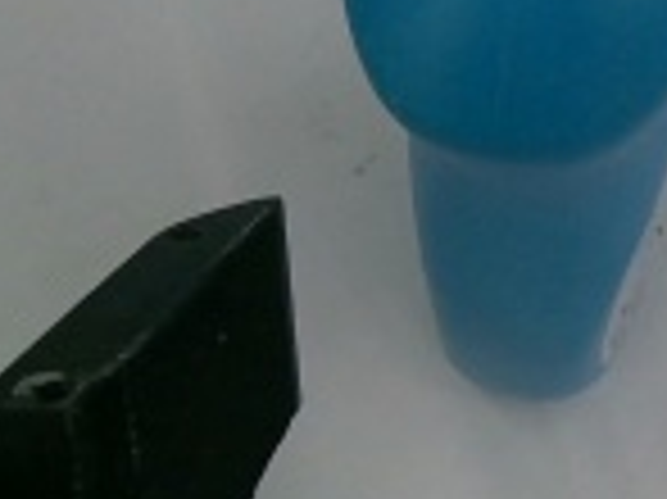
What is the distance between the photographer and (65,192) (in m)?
0.29

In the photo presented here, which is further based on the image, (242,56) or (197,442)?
(242,56)

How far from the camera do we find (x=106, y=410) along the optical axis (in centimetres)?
7.3

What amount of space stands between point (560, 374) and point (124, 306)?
0.501 feet

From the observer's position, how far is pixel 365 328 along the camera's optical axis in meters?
0.26

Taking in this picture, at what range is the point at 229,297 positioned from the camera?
89 mm

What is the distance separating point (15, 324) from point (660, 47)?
212 millimetres

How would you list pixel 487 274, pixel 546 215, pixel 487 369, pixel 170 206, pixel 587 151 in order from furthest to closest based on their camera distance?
1. pixel 170 206
2. pixel 487 369
3. pixel 487 274
4. pixel 546 215
5. pixel 587 151

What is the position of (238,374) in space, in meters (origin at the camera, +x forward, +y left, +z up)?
(0.090, 0.008, -0.011)

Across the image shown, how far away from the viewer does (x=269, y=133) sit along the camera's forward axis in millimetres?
285

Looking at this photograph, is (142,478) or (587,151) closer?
(142,478)

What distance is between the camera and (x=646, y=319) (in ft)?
0.80

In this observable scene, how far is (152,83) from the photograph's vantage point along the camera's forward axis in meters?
0.30

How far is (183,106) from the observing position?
29.3 cm

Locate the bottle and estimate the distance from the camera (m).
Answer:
(555, 43), 0.105 m

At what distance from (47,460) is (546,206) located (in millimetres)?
88

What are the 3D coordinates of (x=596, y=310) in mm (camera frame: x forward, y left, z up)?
(188, -51, -12)

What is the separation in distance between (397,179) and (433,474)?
80 mm
